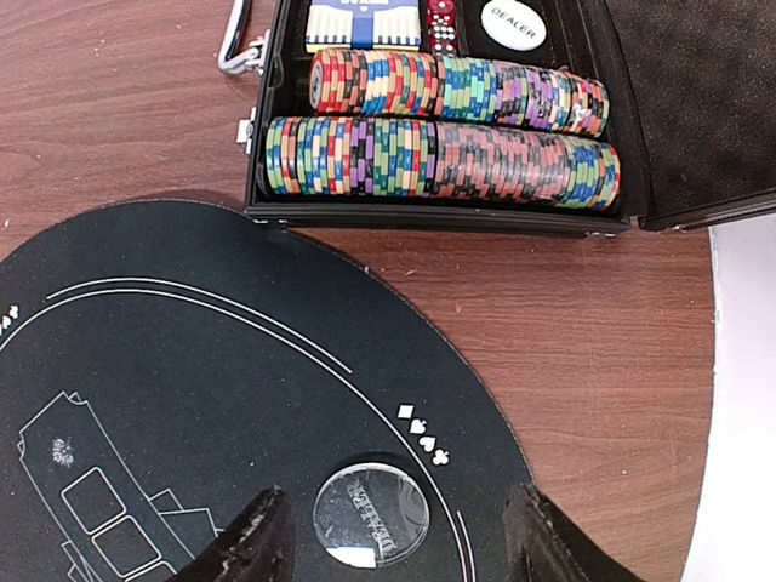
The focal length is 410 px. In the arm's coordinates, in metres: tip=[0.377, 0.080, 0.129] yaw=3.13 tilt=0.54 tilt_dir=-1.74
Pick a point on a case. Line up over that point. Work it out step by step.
Case: at (691, 130)
Where the gripper would land: (379, 421)
Gap right in the image ≈ 0.170 m
Gap up in the image ≈ 0.147 m
Image right, in the arm's axes = (cos(yaw), sin(yaw)) = (cos(3.13), sin(3.13)) = (-1.000, 0.012)
Image up, in the arm's axes = (-sin(yaw), cos(yaw)) = (-0.012, -1.000)
Move = gap right × image right + gap up × image up = 0.170 × (-1.000, 0.012) + 0.147 × (-0.012, -1.000) = (-0.172, -0.145) m
Goal = tip + move = (0.377, 0.080) + (-0.172, -0.145) = (0.205, -0.065) m
Distance to move = √((-0.172)² + (-0.145)²) = 0.225 m
Lined up already (within 0.02 m)? 0.225 ≥ 0.02, so no
